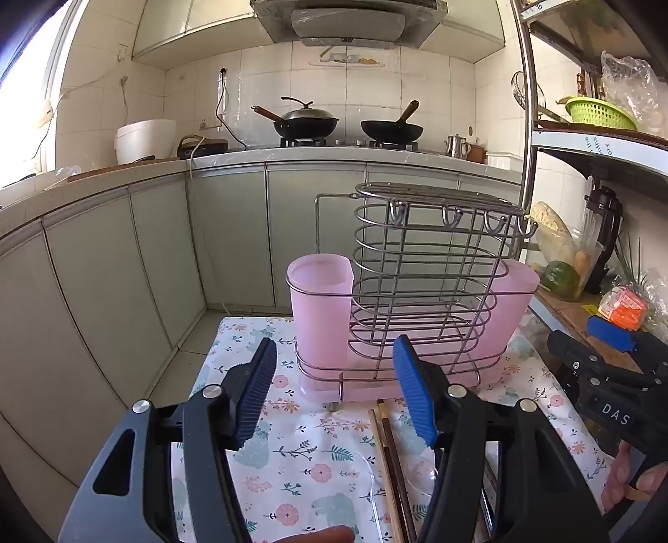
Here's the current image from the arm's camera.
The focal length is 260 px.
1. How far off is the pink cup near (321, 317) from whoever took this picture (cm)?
22.6 centimetres
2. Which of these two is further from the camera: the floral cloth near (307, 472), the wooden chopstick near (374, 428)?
the wooden chopstick
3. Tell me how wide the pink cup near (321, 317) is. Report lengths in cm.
5.3 centimetres
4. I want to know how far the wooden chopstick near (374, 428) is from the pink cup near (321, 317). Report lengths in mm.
140 millimetres
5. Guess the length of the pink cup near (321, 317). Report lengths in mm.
119 millimetres
